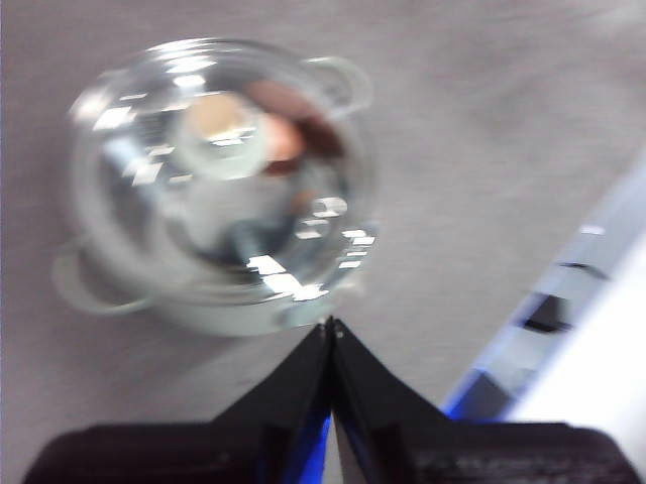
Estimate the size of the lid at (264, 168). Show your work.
True span ≈ 23.2 cm
Edge pixels: (71, 177), (369, 164)
Apparent span = √((369 − 71)² + (177 − 164)²) = 298 px
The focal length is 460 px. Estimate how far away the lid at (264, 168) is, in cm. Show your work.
Depth = focal length × true span ÷ apparent span = 460 × 23.2 ÷ 298 = 35.8 cm
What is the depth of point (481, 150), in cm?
56.5
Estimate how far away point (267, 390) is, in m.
0.089
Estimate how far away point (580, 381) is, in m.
0.481
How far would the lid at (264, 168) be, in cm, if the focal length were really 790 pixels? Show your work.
Depth = focal length × true span ÷ apparent span = 790 × 23.2 ÷ 298 = 61.5 cm
